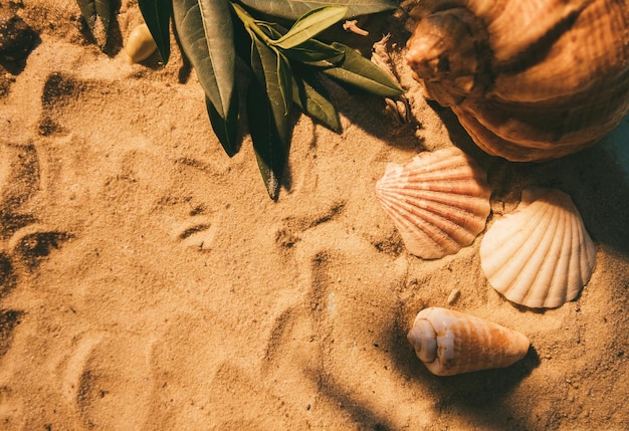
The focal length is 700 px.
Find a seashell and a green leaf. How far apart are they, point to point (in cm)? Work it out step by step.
Seashell: pixel (463, 343), depth ≈ 25.1 cm
Green leaf: pixel (266, 139), depth ≈ 25.8 cm
Difference in the image plane ≈ 10.2 cm
Depth difference = 25.8 − 25.1 = 0.7 cm
Distance = √(difference in the image plane² + depth difference²) = √(10.2² + 0.7²) = 10.2 cm
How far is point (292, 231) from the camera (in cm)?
26.0
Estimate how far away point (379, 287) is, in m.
0.26
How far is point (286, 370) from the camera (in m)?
0.26
